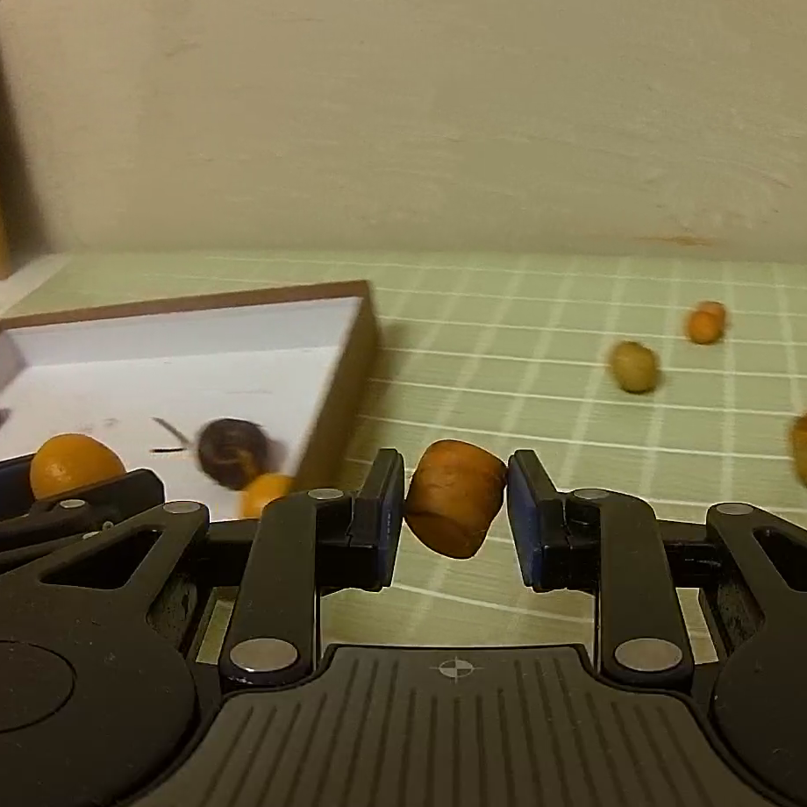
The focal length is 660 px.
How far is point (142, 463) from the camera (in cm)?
33.5
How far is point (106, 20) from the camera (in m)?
0.56
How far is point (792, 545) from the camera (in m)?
0.08
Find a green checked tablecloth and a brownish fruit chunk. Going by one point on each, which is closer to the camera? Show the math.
Green checked tablecloth: pixel (750, 469), depth ≈ 27.7 cm
Brownish fruit chunk: pixel (455, 508), depth ≈ 12.2 cm
Compare the depths: 12.2 < 27.7
Closer: brownish fruit chunk
